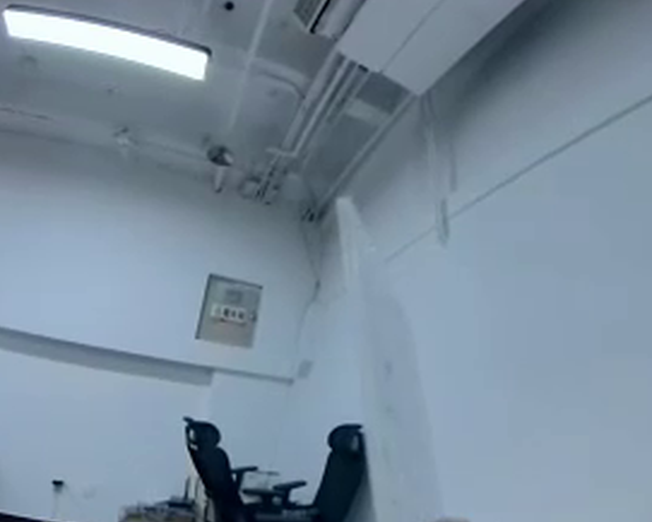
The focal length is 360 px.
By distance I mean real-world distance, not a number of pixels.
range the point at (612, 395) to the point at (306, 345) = 2.4 m
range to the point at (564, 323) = 0.9 m
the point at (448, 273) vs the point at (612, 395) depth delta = 0.8 m
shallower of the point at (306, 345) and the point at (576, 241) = the point at (576, 241)
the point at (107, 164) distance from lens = 2.9 m
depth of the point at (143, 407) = 2.5 m
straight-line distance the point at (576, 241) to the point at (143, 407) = 2.9 m
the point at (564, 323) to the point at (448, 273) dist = 0.6 m
